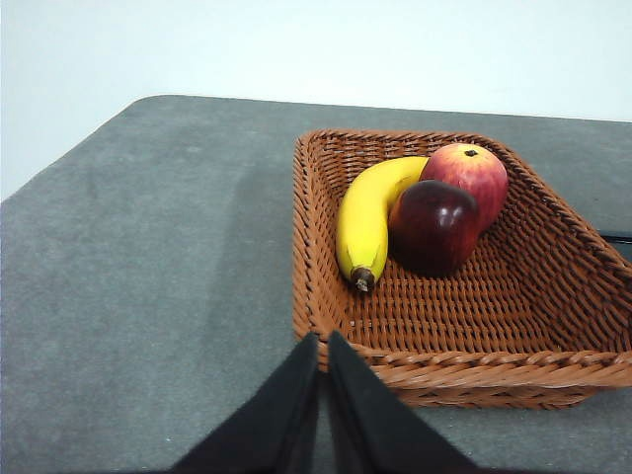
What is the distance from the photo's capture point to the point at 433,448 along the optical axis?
0.230 ft

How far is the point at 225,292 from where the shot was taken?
12.52 inches

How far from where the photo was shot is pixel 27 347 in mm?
267

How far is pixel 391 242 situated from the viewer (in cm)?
32.6

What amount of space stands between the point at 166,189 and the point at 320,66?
1.132 ft

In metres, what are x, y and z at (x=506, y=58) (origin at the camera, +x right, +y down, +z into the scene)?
(0.270, -0.265, 0.668)

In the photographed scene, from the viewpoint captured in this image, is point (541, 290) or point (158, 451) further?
point (541, 290)

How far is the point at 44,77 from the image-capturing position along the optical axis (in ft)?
2.19

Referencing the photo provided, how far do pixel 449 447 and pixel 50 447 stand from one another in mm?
220

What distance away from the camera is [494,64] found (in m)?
0.67

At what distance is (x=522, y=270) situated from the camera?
325mm

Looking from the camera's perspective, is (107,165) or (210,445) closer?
(210,445)

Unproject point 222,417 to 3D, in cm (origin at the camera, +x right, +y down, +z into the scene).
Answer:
(-5.2, 9.4, 23.4)

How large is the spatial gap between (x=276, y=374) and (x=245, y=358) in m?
0.18

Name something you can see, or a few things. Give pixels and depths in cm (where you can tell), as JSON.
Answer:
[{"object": "bench", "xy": [149, 256], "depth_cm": 35.0}, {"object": "basket", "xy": [327, 297]}]

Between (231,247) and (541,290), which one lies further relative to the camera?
(231,247)

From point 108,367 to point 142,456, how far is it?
6.4 cm

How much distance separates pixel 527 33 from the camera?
2.120 feet
